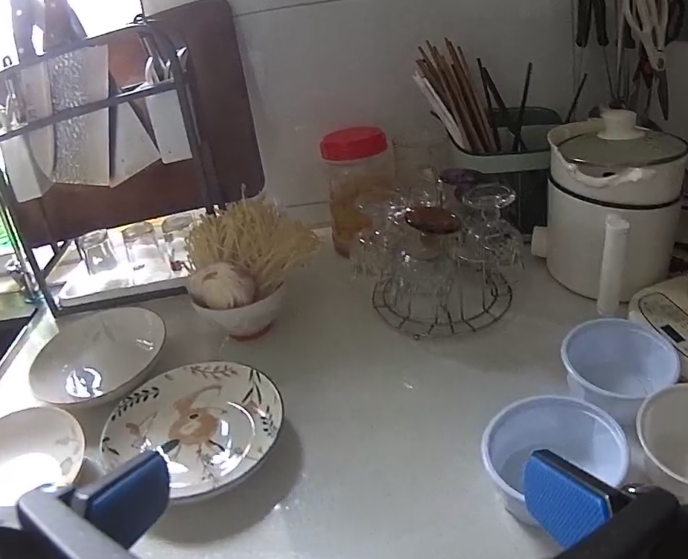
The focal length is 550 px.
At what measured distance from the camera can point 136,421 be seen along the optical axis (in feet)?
1.72

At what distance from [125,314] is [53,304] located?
16.6cm

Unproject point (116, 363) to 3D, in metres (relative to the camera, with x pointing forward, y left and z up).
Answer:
(0.634, 0.282, -0.100)

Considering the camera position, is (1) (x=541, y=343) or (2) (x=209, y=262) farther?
(2) (x=209, y=262)

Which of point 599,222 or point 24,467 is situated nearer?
point 24,467

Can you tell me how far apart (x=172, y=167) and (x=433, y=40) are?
40.4cm

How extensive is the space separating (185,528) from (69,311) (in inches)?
18.57

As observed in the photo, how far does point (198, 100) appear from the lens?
2.238 feet

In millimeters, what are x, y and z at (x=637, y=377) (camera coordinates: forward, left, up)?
(500, -301, -96)

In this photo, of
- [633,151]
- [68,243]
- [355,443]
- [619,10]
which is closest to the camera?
[355,443]

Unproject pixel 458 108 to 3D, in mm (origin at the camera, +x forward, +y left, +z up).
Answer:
(687, -148, 226)

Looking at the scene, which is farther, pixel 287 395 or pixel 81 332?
pixel 81 332

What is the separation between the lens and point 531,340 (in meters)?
0.58

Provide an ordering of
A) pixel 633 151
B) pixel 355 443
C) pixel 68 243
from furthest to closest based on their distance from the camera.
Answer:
1. pixel 68 243
2. pixel 633 151
3. pixel 355 443

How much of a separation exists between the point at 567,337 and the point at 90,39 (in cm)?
63.8

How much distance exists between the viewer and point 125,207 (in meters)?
0.75

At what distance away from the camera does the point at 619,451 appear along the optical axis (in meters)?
0.38

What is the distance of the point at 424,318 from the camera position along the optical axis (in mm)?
626

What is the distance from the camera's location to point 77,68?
593 mm

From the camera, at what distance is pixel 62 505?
0.08 m

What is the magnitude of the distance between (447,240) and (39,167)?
0.54m

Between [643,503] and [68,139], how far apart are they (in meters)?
0.73

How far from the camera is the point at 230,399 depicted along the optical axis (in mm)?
548
